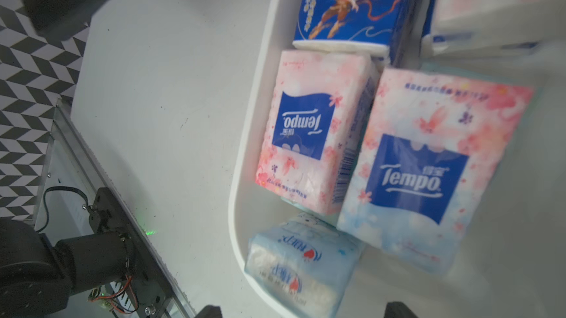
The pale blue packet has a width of two inches.
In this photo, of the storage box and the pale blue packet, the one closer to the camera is the pale blue packet.
